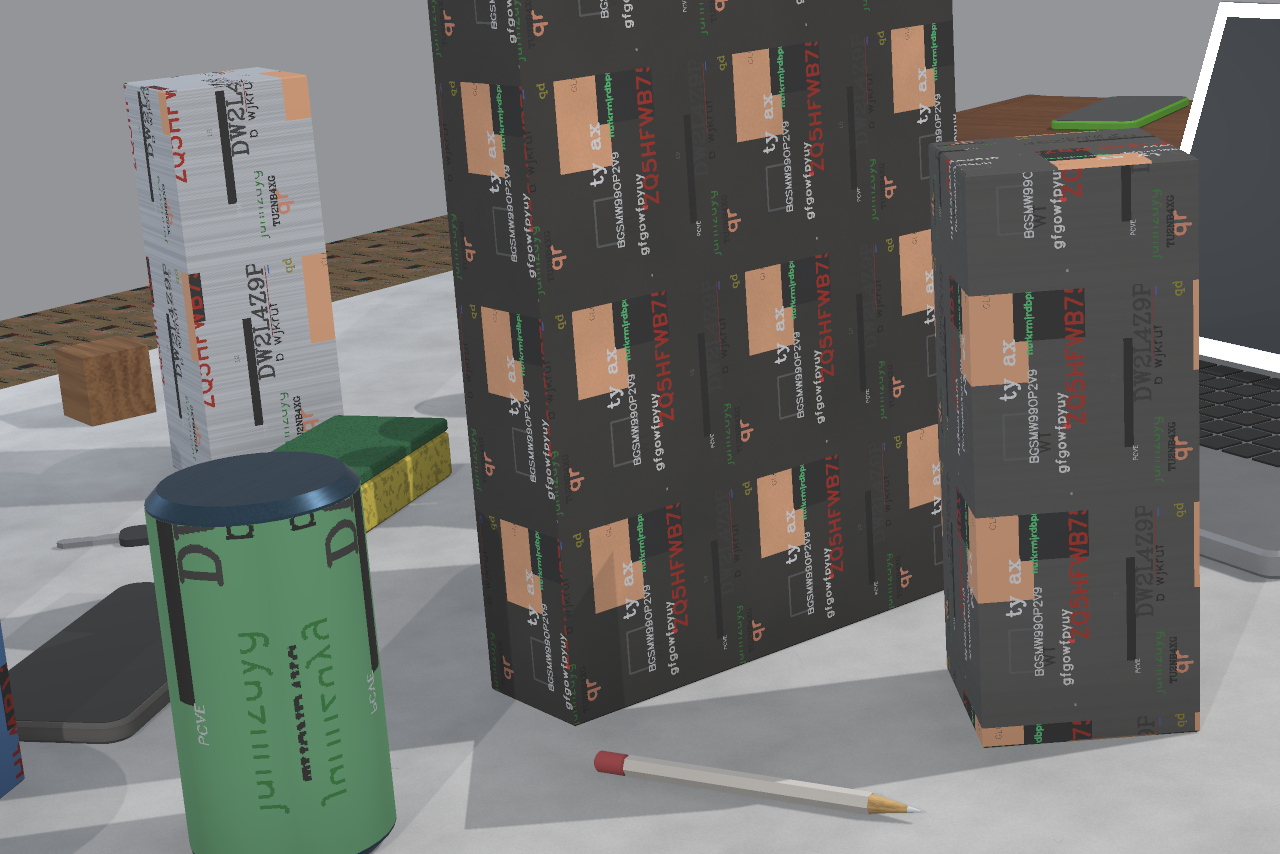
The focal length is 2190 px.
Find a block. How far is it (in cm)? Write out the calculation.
Location: (105, 380)
Edge pixels: (100, 339), (111, 421)
Span in the image = √((111 - 100)² + (421 - 339)²) = 83 px
Actual span ≈ 4.9 cm
Depth = focal length × actual span / span in the image = 2190 × 4.9 / 83 = 129.3 cm
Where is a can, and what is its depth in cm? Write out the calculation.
Location: (272, 655)
Edge pixels: (166, 669), (377, 646)
Span in the image = √((377 - 166)² + (669 - 646)²) = 212 px
Actual span ≈ 6.4 cm
Depth = focal length × actual span / span in the image = 2190 × 6.4 / 212 = 66.1 cm
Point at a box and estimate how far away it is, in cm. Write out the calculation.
Location: (234, 259)
Edge pixels: (148, 276), (325, 253)
Span in the image = √((325 - 148)² + (276 - 253)²) = 178 px
Actual span ≈ 9.5 cm
Depth = focal length × actual span / span in the image = 2190 × 9.5 / 178 = 116.9 cm
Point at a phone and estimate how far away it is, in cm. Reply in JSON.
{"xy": [95, 674], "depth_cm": 84.2}
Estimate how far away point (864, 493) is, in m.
0.85
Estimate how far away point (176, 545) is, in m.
0.65
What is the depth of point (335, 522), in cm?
66.0
